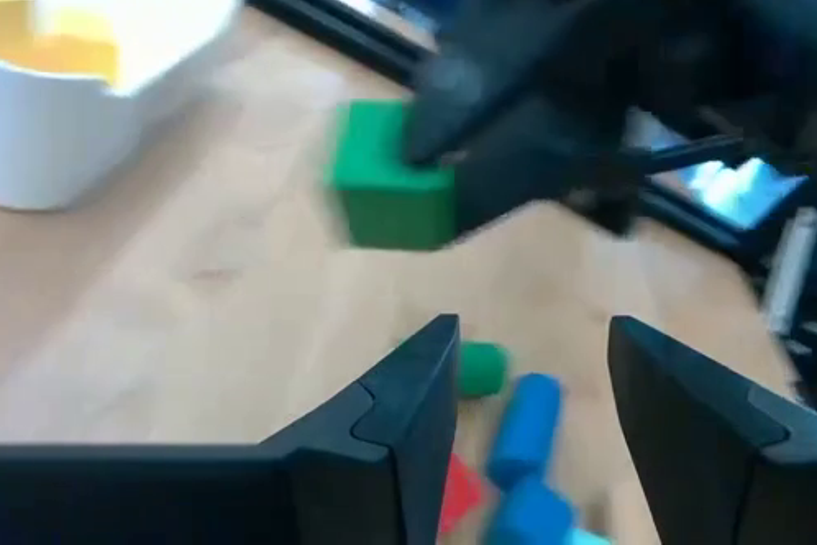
Before the grasp: does the blue cylinder at column 519, row 457 fit within a 10 mm grip aperture? (yes/no) Answer: no
Give an estimate of the overall length of the blue cylinder at column 519, row 457. Use mm. Roughly is fine. Answer: Looks like 66 mm.
camera to the small green wooden cube distance pls
Use mm. Roughly is fine. Answer: The camera is 134 mm from the small green wooden cube.
the depth at the blue cylinder at column 519, row 457, in mm? Roughly is fine. Answer: That's 256 mm.
